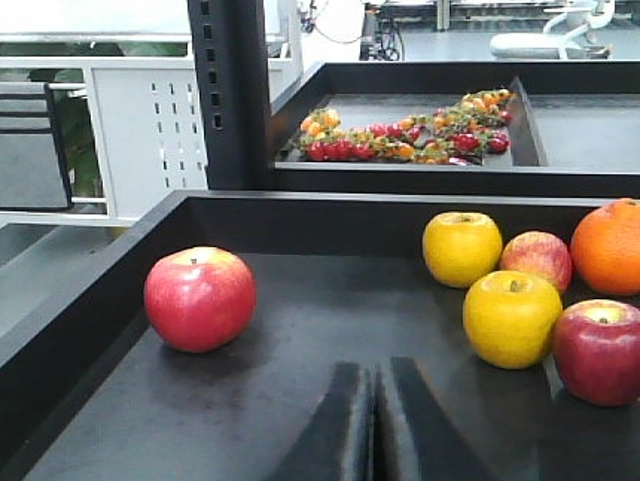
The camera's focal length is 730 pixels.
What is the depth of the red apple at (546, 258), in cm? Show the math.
Actual size ≈ 6.8 cm
Edges: (507, 243), (572, 269)
Size in pixels = √((572 - 507)² + (269 - 243)²) = 70 px
Distance = focal length × actual size / size in pixels = 730 × 6.8 / 70 = 70.9 cm
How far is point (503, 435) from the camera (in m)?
0.547
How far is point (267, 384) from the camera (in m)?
0.616
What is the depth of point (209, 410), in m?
0.583
